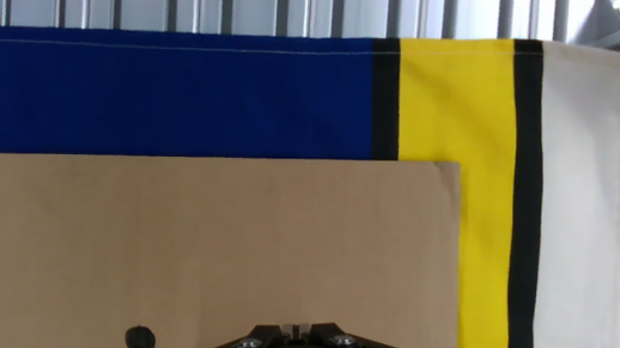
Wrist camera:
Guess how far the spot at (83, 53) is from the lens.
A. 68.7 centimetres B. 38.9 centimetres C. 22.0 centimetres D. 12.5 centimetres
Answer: B
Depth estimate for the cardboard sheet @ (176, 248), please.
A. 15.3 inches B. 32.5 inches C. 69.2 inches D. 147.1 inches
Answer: A
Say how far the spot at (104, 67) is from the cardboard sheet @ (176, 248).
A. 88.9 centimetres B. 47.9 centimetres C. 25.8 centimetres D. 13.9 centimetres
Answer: D
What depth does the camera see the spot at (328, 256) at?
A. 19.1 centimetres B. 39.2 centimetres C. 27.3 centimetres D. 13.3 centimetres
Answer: B
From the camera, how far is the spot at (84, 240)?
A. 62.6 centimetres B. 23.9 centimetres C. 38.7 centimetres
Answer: C
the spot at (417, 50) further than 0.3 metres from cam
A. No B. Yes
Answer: B
